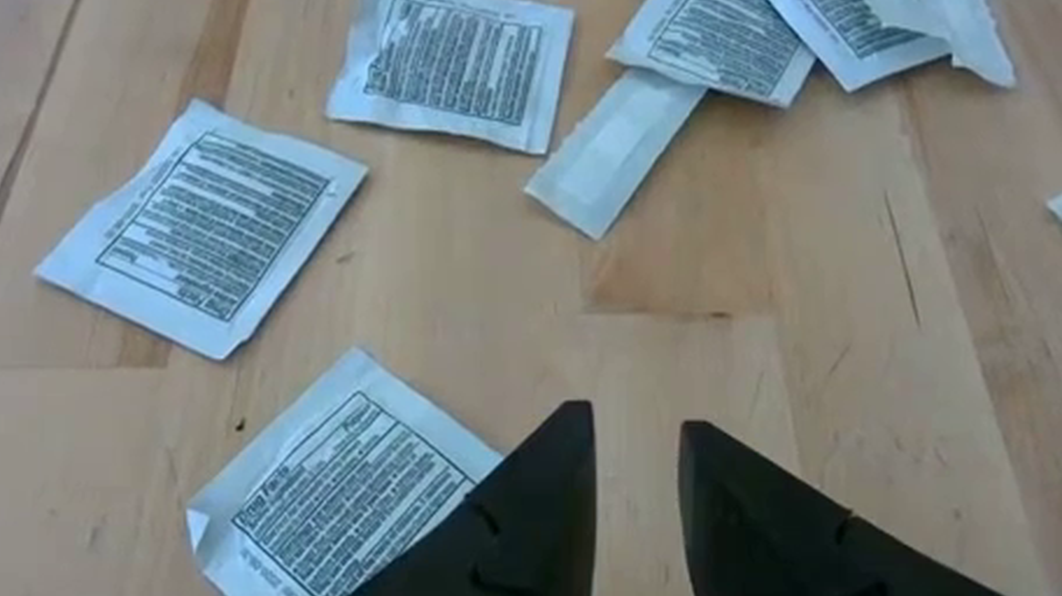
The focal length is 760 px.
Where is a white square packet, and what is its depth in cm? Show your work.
Position in the image: (457, 52)
Opposite edges: (350, 41), (560, 83)
Size in pixels = √((560 − 350)² + (83 − 41)²) = 214 px
Real size ≈ 5.5 cm
Depth = focal length × real size / size in pixels = 760 × 5.5 / 214 = 19.5 cm
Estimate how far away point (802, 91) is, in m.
0.20
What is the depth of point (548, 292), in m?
0.17
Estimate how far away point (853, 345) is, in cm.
16.8
